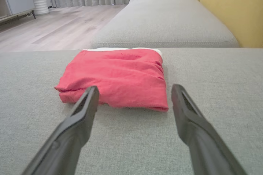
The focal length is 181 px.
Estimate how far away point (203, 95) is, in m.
0.28
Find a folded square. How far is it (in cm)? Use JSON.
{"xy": [134, 91], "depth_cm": 23.4}
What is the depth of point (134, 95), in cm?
23.3
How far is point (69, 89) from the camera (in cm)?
25.4
